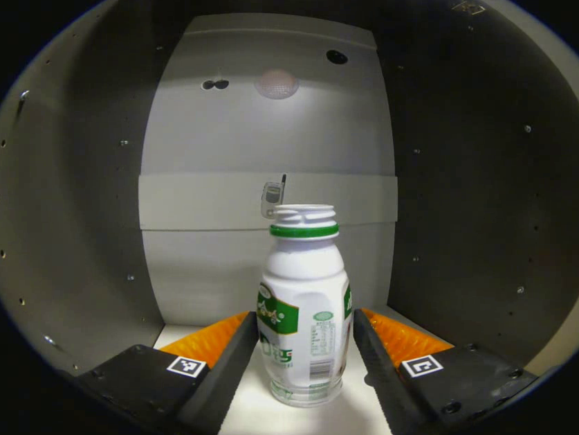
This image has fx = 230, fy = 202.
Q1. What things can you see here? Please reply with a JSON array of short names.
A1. ["white and green bottle", "gripper fingers with orange parts", "square black-and-white markers", "pale back panel", "phone-like picture or object", "dark side walls"]

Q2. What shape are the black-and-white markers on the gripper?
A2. Roughly square

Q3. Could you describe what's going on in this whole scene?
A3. A white plastic bottle with green markings and no cap stands between two dark gripper fingers with orange parts. Behind it is a pale panel with a few small pictures or objects on it, including what looks like an old mobile phone. Dark walls dotted with small screws or holes rise on both sides.

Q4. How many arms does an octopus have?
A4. Eight

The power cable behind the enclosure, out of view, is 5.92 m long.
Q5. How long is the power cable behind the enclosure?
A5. 5.92 m

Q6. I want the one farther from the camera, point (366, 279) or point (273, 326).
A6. Point (366, 279).

